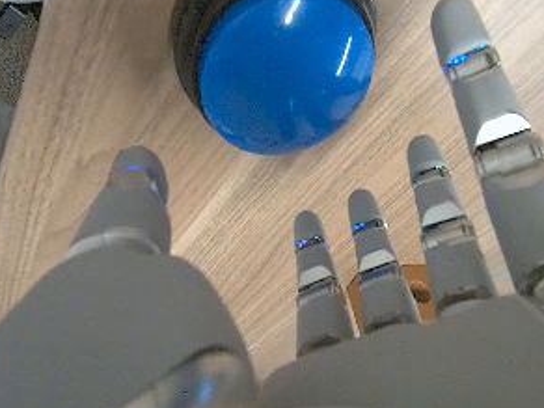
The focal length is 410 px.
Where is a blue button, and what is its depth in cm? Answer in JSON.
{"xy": [287, 49], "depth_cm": 14.9}
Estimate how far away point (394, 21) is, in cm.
19.1
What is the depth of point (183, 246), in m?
0.289
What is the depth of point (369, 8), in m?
0.164
